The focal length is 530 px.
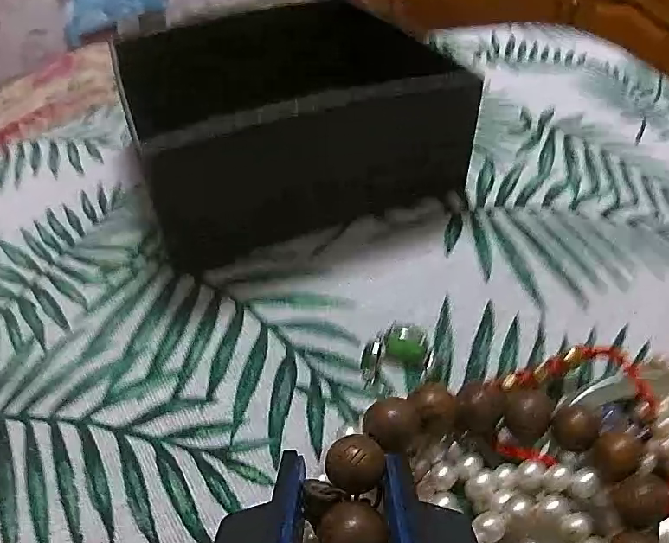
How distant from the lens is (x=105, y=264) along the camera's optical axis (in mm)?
200

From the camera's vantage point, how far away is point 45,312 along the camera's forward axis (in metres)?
0.182

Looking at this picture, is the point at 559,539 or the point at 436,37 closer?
the point at 559,539

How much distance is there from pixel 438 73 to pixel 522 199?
0.218 feet

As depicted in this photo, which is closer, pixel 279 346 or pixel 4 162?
pixel 279 346

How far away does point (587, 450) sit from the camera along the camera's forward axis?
118mm

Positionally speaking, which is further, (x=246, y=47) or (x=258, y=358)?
(x=246, y=47)

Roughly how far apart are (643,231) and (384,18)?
158mm

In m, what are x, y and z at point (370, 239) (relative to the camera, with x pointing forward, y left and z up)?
(0.207, -0.014, 0.013)

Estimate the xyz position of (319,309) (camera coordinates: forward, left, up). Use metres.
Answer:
(0.181, 0.005, -0.013)

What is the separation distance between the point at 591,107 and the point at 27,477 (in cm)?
34.7

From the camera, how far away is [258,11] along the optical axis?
0.255 metres

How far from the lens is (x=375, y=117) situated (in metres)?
0.180

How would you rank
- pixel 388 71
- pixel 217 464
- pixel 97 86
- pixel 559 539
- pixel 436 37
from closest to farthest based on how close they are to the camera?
pixel 559 539, pixel 217 464, pixel 388 71, pixel 436 37, pixel 97 86

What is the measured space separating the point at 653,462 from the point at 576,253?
10.6 cm

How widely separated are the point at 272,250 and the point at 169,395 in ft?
0.232

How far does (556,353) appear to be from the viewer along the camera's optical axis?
0.166 metres

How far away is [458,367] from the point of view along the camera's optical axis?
0.163 meters

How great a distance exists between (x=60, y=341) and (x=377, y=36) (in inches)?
7.92

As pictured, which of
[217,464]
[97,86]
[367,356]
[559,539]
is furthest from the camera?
[97,86]

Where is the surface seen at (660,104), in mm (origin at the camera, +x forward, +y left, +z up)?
(315, -229, 126)

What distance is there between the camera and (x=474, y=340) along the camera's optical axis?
17.1cm

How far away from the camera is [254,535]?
0.088 m
